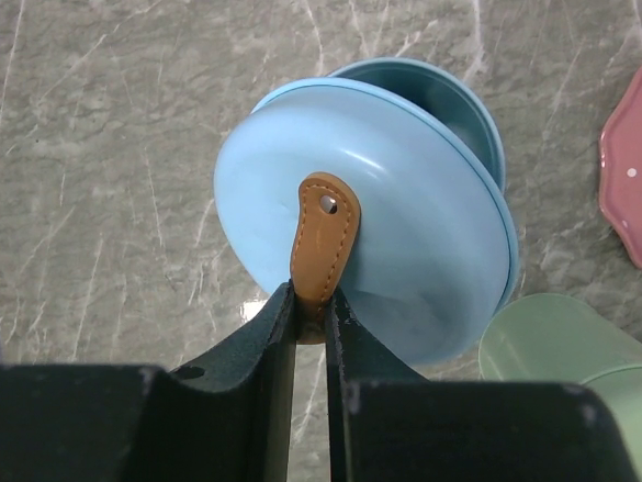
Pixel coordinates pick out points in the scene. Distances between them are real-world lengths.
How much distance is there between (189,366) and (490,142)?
16.3cm

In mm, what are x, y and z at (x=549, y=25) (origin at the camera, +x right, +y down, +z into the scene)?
(170, -160, 313)

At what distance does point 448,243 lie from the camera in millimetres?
111

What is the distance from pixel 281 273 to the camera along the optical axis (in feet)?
0.502

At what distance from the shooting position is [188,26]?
1.185ft

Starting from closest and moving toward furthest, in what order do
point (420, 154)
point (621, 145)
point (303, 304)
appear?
1. point (420, 154)
2. point (303, 304)
3. point (621, 145)

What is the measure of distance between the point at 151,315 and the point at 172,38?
0.812ft

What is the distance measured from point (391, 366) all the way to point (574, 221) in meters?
0.313

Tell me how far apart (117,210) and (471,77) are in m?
0.326

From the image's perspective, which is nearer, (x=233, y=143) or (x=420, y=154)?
(x=420, y=154)

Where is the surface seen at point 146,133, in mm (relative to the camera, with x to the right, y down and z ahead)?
(-154, -95, 381)

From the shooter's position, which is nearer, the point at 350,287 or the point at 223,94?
the point at 350,287

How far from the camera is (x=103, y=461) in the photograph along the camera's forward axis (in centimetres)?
3.0

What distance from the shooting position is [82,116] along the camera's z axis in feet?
1.279

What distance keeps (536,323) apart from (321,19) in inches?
11.06

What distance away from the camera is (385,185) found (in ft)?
0.360

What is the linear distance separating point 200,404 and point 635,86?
35.7 cm

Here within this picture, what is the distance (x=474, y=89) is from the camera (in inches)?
12.94

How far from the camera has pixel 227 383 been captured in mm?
68

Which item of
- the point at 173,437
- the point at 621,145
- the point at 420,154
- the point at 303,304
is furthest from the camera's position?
the point at 621,145

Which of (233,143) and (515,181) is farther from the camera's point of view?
(515,181)

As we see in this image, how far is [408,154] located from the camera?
0.357ft

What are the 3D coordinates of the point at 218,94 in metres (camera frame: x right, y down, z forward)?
(-0.086, -0.124, 0.365)
